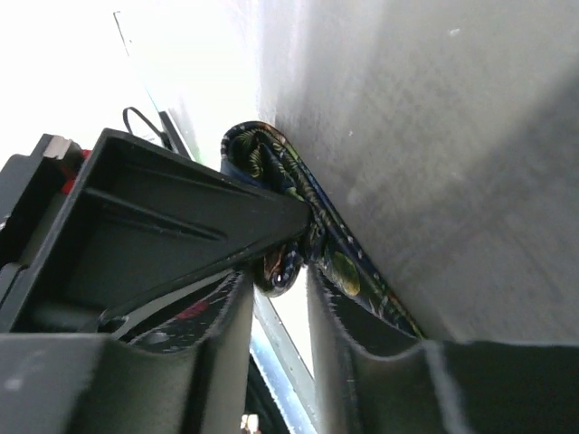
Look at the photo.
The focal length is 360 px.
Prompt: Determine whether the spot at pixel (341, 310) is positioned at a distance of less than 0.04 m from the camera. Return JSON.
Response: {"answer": false}

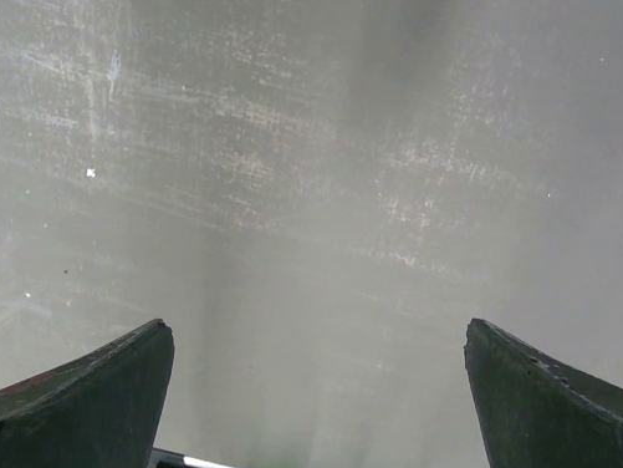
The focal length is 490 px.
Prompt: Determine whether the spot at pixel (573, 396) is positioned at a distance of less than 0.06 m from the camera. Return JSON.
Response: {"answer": false}

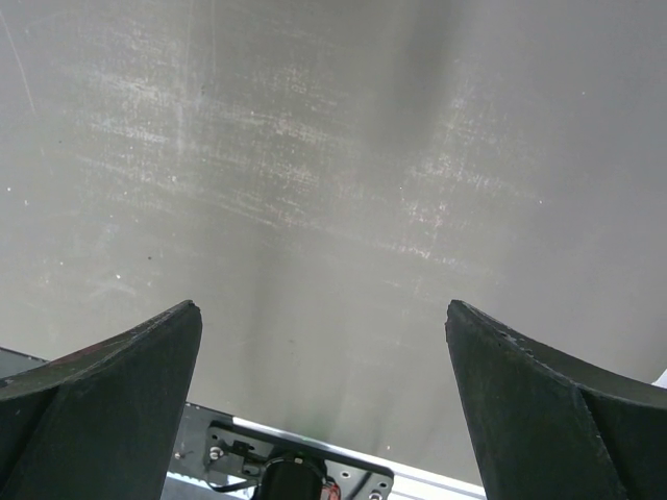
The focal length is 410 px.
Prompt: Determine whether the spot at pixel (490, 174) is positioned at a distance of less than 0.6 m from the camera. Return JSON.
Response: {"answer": true}

